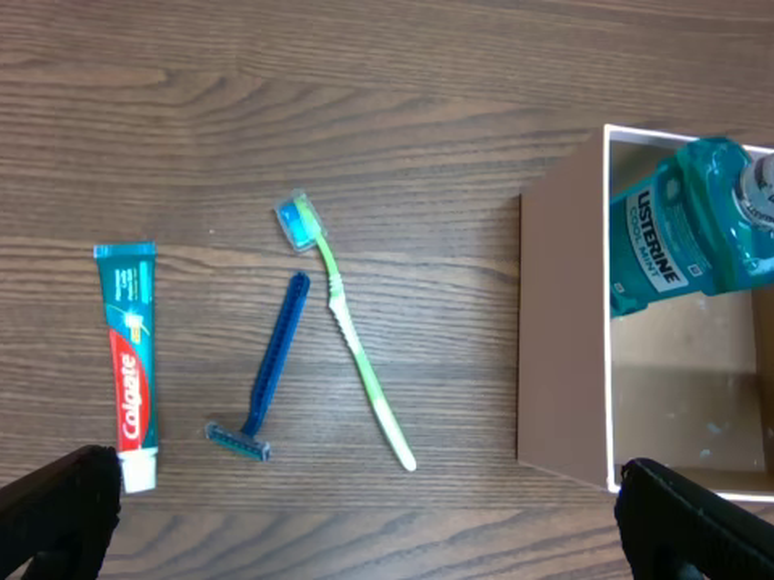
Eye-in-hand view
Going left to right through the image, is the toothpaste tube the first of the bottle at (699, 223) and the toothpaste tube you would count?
yes
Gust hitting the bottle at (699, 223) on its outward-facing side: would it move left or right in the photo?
left
